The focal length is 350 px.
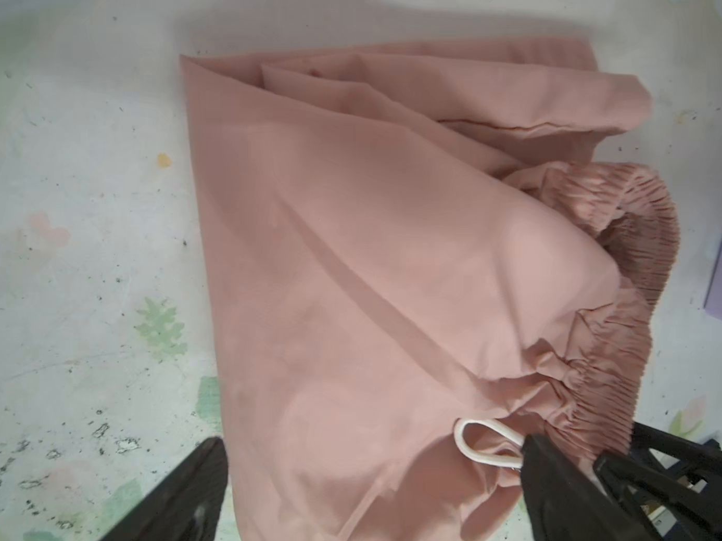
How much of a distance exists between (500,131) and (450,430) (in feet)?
0.535

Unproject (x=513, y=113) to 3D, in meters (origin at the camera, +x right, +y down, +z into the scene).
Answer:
(0.077, -0.074, 0.171)

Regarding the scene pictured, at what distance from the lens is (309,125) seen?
0.132 m

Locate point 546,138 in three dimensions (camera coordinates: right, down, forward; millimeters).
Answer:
(104, -69, 189)

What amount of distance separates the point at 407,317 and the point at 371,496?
101 mm

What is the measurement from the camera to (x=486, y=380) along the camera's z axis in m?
0.179

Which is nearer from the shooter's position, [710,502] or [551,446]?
[551,446]

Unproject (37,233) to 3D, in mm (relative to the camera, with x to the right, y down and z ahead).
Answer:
(-147, -16, 167)

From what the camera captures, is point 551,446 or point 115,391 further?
point 115,391

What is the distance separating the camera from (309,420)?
16.2 centimetres

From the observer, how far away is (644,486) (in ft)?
0.537

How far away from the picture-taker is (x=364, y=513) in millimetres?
185

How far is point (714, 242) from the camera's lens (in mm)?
308

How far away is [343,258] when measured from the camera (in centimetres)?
14.1

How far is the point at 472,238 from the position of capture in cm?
14.2

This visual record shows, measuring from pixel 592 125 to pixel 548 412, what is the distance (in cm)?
15.2

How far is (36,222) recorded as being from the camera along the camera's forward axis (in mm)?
165

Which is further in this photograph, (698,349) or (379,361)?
(698,349)

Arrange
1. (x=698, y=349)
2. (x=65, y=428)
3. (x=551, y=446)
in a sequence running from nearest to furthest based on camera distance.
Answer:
1. (x=551, y=446)
2. (x=65, y=428)
3. (x=698, y=349)

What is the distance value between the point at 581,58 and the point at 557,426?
0.695 ft

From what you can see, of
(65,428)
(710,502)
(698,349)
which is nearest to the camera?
(710,502)

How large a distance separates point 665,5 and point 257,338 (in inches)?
12.76

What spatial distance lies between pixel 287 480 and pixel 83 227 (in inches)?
5.77
